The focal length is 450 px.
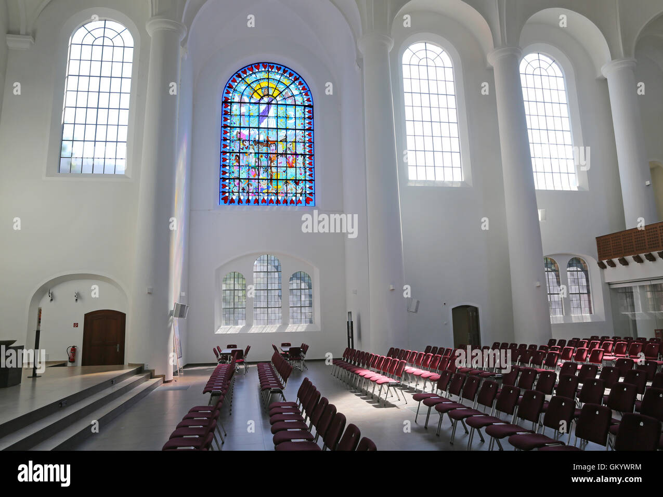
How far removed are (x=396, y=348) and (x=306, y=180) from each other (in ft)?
26.2

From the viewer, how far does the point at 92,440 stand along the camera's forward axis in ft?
20.1

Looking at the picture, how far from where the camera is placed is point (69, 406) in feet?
22.9

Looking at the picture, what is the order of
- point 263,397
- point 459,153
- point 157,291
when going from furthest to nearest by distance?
point 459,153 > point 157,291 > point 263,397

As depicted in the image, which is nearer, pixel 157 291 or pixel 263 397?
pixel 263 397

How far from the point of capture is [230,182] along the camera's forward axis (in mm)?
16875

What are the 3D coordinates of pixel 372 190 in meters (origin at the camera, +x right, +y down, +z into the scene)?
(1.21, -1.73, 13.38)

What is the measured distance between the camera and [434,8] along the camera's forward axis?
669 inches

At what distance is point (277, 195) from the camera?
55.9 feet

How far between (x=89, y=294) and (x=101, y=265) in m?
0.97

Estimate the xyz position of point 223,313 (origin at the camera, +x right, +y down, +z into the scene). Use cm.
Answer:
(-385, 232, 1619)

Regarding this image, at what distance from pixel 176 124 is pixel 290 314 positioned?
7.63 meters

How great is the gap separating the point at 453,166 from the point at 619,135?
607cm

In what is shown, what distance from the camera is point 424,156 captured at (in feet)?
55.6

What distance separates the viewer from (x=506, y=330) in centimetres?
1604

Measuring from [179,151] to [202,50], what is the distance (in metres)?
5.10

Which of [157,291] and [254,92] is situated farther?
[254,92]

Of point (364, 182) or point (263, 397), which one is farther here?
point (364, 182)

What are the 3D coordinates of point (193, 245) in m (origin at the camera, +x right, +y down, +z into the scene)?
(-4.89, -0.12, 16.00)

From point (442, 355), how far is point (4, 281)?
1185 centimetres

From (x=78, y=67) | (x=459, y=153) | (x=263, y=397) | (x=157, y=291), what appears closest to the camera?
(x=263, y=397)

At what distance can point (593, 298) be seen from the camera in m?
16.9

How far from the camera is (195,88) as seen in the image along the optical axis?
17.0 meters
